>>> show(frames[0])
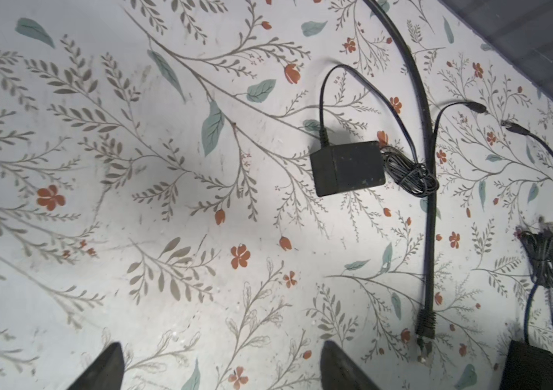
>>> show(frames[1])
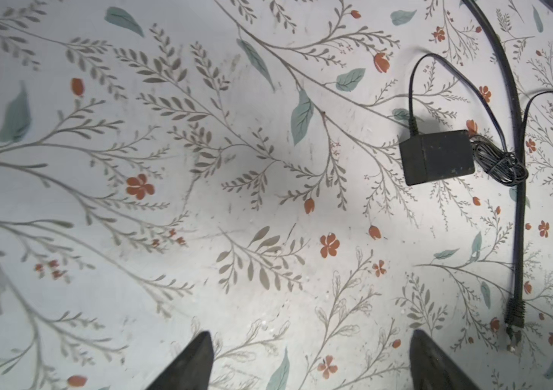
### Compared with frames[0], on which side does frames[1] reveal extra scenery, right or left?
Left.

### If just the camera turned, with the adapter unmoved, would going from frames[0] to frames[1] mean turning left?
Yes.

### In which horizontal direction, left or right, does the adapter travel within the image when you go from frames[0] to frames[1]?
Right.

